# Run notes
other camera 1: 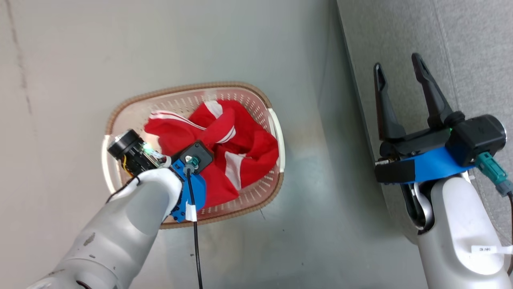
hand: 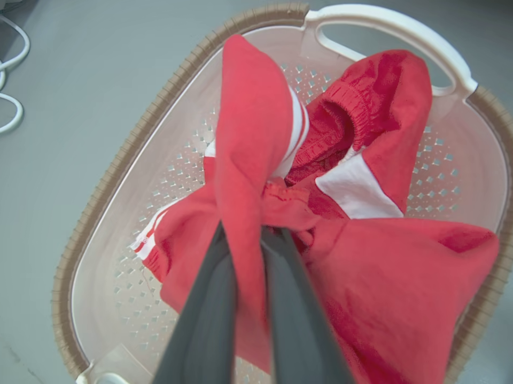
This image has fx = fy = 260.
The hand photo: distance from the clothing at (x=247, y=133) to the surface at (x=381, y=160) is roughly one hundred twenty-eight millimetres
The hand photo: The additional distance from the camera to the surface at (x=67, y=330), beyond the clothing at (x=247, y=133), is eighty-eight millimetres.
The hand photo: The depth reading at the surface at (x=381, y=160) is one hundred seventy-eight millimetres.
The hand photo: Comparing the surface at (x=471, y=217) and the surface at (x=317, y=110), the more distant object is the surface at (x=317, y=110).
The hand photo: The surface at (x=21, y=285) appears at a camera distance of three hundred fifty-nine millimetres.
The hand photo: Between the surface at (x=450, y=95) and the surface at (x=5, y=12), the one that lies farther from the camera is the surface at (x=5, y=12).
